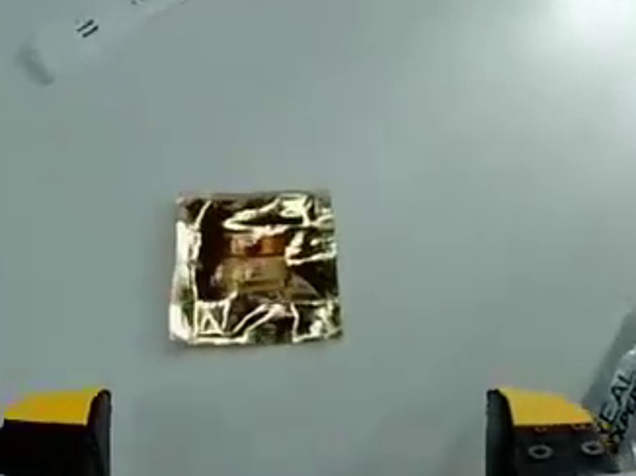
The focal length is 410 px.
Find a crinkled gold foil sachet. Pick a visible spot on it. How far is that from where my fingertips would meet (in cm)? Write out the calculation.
Where the fingertips would meet: pixel (285, 366), depth: about 12.4 cm
Crinkled gold foil sachet: pixel (258, 268), depth: about 15.6 cm
Ahead = object depth - fingertip depth = 15.6 - 12.4 = 3.2 cm
Right of the fingertips: about -1.1 cm
Down from the fingertips: about -2.7 cm
Total distance = sqrt(ahead^2 + right^2 + down^2) = sqrt(3.2^2 + (-1.1)^2 + (-2.7)^2) = 4.3 cm
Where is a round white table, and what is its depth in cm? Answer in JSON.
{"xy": [246, 14], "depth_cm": 22.9}
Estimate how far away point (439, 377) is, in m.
0.138
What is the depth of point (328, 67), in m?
0.208
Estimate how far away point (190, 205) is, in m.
0.168
